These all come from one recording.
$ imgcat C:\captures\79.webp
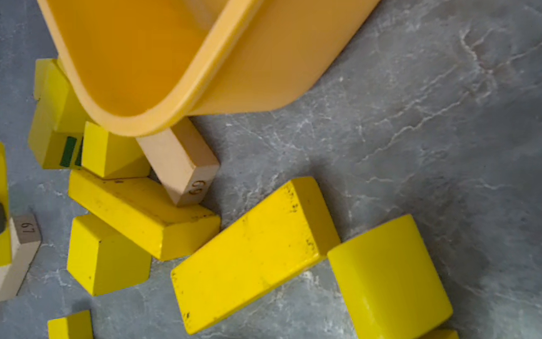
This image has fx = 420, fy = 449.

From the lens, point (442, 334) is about 0.130 m away.
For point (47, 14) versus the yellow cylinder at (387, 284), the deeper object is point (47, 14).
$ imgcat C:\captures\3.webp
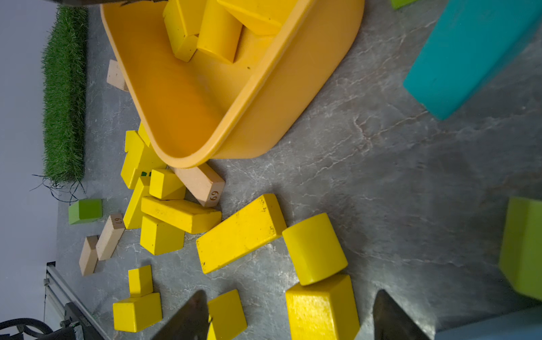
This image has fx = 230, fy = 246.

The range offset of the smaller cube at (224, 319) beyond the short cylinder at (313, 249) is 0.053 m.
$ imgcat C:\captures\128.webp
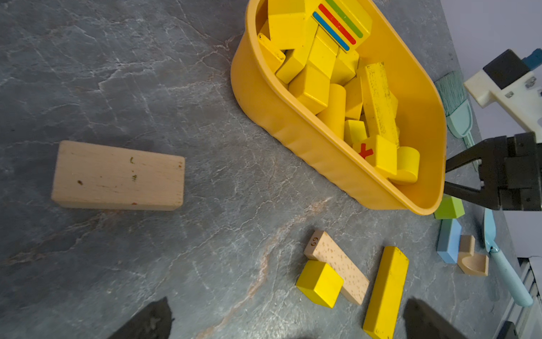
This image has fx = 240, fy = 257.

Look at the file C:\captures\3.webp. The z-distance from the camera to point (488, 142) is 0.099 m.
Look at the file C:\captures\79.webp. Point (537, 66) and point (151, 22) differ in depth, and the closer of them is point (537, 66).
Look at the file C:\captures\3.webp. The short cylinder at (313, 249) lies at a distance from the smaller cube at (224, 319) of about 0.103 m.
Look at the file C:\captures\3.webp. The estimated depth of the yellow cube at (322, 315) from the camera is 0.115 m.
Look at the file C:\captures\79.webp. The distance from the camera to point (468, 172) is 0.125 m.
